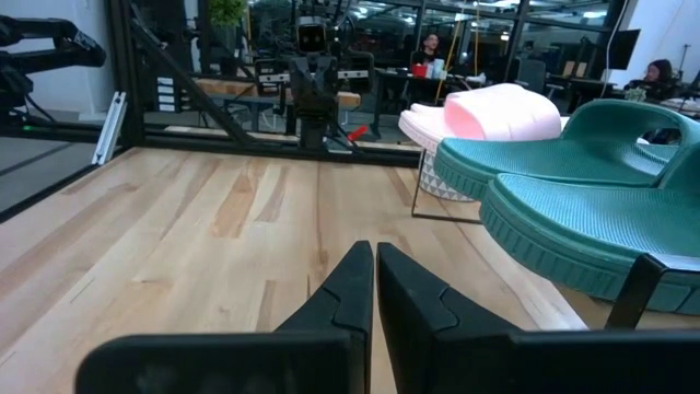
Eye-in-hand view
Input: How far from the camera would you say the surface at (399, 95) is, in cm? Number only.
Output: 430.3
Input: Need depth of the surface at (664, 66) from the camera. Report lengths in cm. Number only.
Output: 317.8
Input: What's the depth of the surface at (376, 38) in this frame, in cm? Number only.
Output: 418.0
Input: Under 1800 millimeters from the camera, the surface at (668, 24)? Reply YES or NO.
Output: NO
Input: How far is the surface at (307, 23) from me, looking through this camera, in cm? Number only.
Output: 53.4
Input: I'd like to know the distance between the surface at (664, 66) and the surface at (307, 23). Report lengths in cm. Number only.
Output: 403.8
